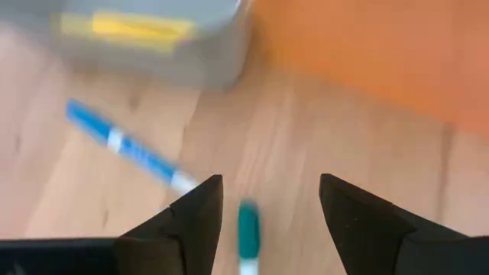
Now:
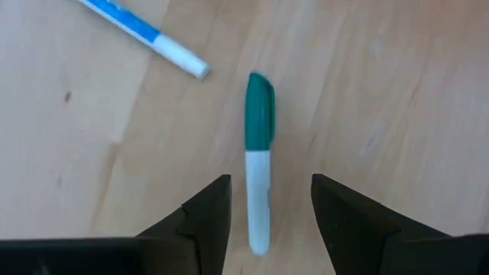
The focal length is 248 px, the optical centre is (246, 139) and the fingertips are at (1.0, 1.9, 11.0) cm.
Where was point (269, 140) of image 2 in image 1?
[257, 251]
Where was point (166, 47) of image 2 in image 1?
[179, 182]
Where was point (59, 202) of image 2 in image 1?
out of view
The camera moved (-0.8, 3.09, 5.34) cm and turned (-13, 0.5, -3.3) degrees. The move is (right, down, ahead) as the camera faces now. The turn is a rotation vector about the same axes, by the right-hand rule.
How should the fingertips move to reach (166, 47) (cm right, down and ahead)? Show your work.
In image 1: (179, 182)
Lens distortion: small
Without the rotation = (179, 182) rotated by (13, -0.5, 3.3) degrees = (177, 121)
Parallax in y = 121 - 47 = 74 px
Pixels from centre = 121 - 139 = -18 px
Depth = (focal length · move down - pixels from centre · move ahead) / parallax = (248 · 3.09 - (-18) · 5.34) / 74 = (766.32 - (-96.12)) / 74 = 862.44 / 74 = 11.7 cm
Right of the camera = (x - centre x) · depth / focal length = (166 - 246) · 11.7 / 248 = -3.8 cm
Down from the camera = (y - centre y) · depth / focal length = (47 - 139) · 11.7 / 248 = -4.3 cm
Offset = (right, down, depth) - fingertips = (-3.8, -4.3, 11.7) - (1.0, 1.9, 11.0) = (-4.8, -6.2, 0.7) cm
If I closed now, would that point be between the fingertips? no
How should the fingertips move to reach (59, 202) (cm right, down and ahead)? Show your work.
In image 1: out of view, so can't triangulate
Estimated depth ≈ 13.0 cm
Right of the camera ≈ -10.0 cm
Down from the camera ≈ 3.3 cm
Offset = (right, down, depth) - fingertips = (-10.0, 3.3, 13.0) - (1.0, 1.9, 11.0) = (-11.0, 1.4, 2.0) cm
If I closed now, would that point be between the fingertips? no
